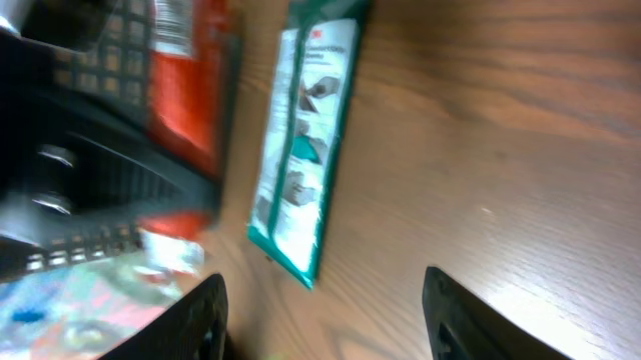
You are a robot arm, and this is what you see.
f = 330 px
- to reach the packet at <326, 21> the gripper should move how much each direction in its frame
Reply in plain English.
- To get to the packet at <326, 21>: 6 millimeters to the right, 80 millimeters up and 275 millimeters forward.
